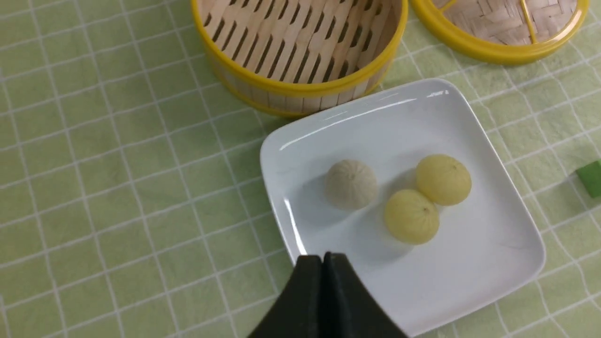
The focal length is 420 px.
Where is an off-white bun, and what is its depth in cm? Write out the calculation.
Pixel: (351, 184)
Edges: (325, 184), (376, 184)
Size in the image = 376 − 325 = 51 px
Real size ≈ 5.1 cm
Distance = focal length × real size / size in the image = 420 × 5.1 / 51 = 42.0 cm
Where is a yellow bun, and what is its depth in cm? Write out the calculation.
Pixel: (411, 217)
Edges: (389, 199), (433, 237)
Size in the image = √((433 − 389)² + (237 − 199)²) = 58 px
Real size ≈ 5.5 cm
Distance = focal length × real size / size in the image = 420 × 5.5 / 58 = 39.8 cm
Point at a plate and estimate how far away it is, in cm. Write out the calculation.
Pixel: (488, 253)
Edges: (291, 258), (502, 163)
Size in the image = √((502 − 291)² + (258 − 163)²) = 231 px
Real size ≈ 24.8 cm
Distance = focal length × real size / size in the image = 420 × 24.8 / 231 = 45.1 cm
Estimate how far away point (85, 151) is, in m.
0.454
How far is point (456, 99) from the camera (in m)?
0.473
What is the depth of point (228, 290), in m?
0.416
